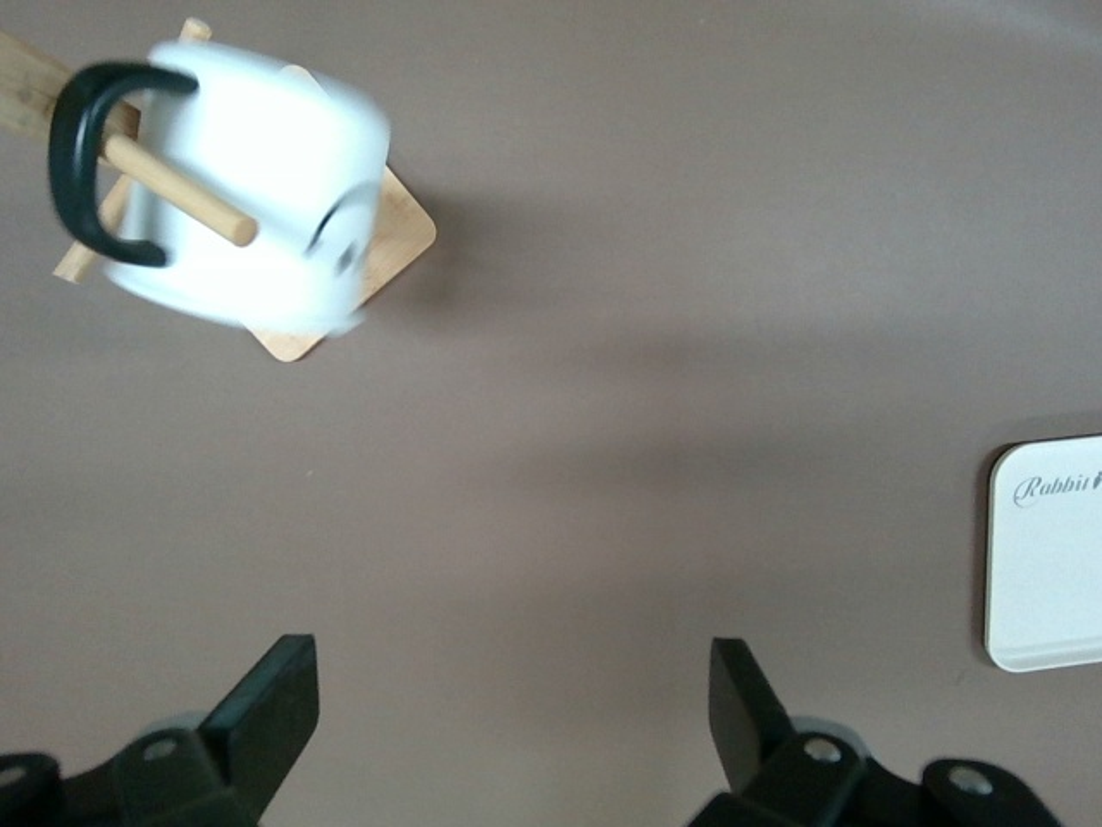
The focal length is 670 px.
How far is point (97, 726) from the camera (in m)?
0.56
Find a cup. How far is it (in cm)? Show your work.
Position in the image: (288, 145)
Endpoints: (191, 312), (234, 49)
Span in pixels = sqrt((234 - 191)**2 + (312 - 49)**2) = 266 px
Real span ~ 9.0 cm
Distance from the camera = focal length * real span / span in pixels = 670 * 9.0 / 266 = 22.7 cm
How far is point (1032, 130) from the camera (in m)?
0.55
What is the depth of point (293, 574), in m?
0.55
